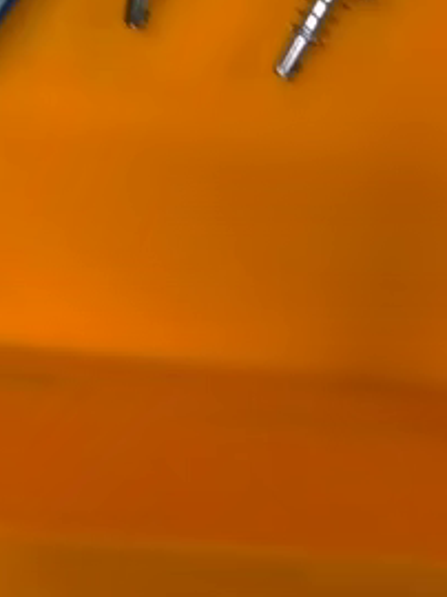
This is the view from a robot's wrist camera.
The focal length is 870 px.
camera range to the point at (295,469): 18.0 centimetres.
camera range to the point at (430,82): 19.8 centimetres.
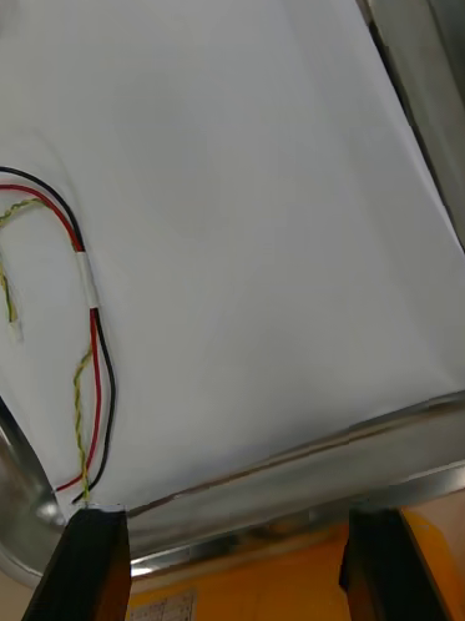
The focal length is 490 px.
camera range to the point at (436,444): 18.9 centimetres.
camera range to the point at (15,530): 22.7 centimetres.
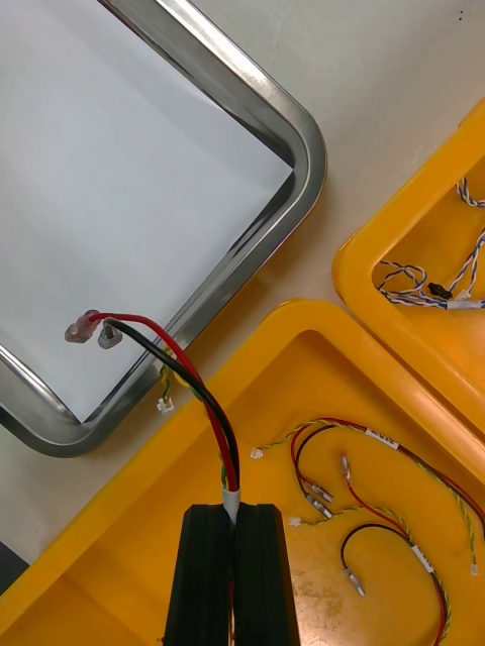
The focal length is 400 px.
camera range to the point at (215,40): 20.1 centimetres.
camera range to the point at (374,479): 26.6 centimetres.
